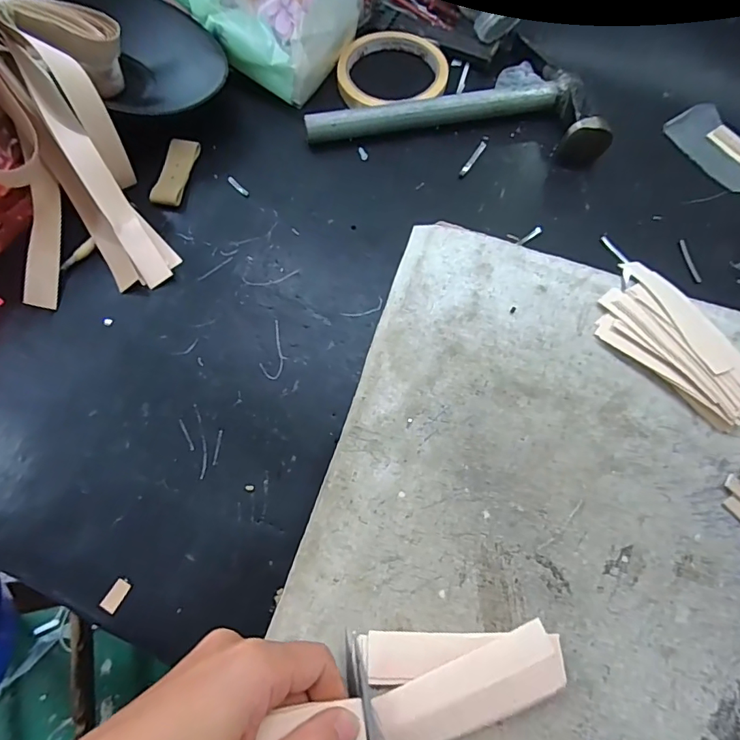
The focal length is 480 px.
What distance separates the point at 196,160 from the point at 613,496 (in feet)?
1.230

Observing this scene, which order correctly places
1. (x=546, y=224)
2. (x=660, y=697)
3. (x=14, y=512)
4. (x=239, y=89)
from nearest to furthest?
(x=660, y=697)
(x=14, y=512)
(x=546, y=224)
(x=239, y=89)

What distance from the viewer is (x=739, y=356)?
28.8 cm

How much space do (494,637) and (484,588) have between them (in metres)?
0.022

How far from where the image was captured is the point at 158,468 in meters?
0.286

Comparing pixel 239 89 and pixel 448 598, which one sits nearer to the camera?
pixel 448 598

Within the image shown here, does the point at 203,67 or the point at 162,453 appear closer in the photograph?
the point at 162,453

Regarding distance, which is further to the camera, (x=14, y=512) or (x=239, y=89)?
(x=239, y=89)

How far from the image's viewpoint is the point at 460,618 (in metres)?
0.238

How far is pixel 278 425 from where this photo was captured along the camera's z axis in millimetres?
299

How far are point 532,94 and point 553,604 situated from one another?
0.371 m

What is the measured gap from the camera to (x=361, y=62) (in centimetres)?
41.9

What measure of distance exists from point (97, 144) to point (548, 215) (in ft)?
1.068

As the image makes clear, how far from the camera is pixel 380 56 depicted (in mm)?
426

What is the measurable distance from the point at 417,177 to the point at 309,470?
242 mm

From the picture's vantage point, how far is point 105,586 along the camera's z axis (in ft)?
0.853

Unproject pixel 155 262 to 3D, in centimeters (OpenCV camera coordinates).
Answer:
(-15.0, -7.6, 33.4)

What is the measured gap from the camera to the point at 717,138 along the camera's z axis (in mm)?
394

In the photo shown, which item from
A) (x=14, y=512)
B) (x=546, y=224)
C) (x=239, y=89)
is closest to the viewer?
(x=14, y=512)

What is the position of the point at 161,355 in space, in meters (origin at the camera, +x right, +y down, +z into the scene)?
(-0.138, -0.009, 0.314)

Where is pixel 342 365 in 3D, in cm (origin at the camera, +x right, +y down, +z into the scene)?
(-1.8, -0.3, 31.8)

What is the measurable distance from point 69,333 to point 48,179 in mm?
117

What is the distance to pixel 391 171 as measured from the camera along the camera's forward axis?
0.380 metres
